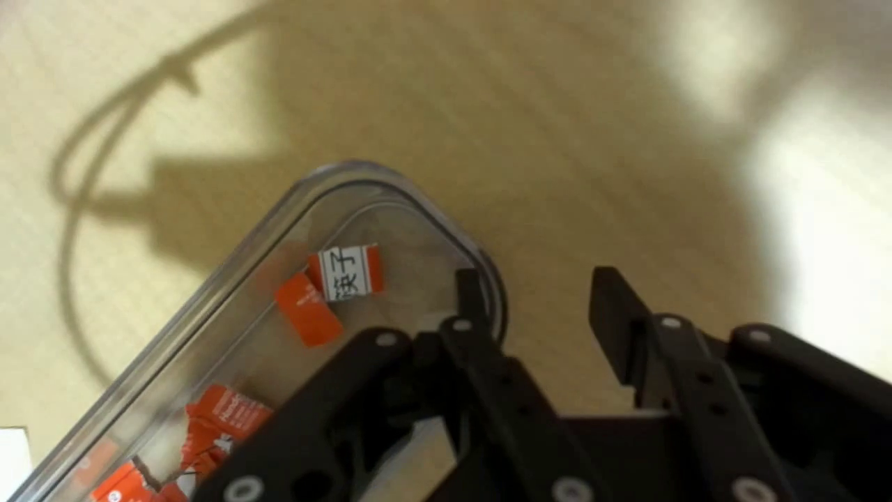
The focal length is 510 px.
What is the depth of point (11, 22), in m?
0.23
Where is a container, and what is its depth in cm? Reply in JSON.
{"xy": [227, 342], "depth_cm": 21.0}
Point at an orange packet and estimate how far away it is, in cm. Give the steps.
Pixel: (317, 325)
Edges: (286, 283), (328, 341)
Span in pixels = √((328 − 286)² + (341 − 283)²) = 72 px
Actual span ≈ 2.8 cm
Depth = focal length × actual span / span in pixels = 510 × 2.8 / 72 = 19.8 cm
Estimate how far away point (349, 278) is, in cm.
19.6
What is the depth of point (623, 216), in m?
0.20
